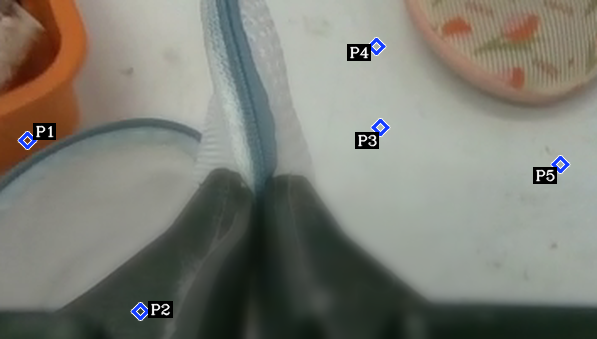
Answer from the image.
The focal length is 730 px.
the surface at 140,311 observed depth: 7.7 cm
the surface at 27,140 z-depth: 52.2 cm
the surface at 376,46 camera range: 58.9 cm
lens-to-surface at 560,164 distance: 53.2 cm
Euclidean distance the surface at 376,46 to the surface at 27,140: 27.9 cm
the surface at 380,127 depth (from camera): 55.4 cm
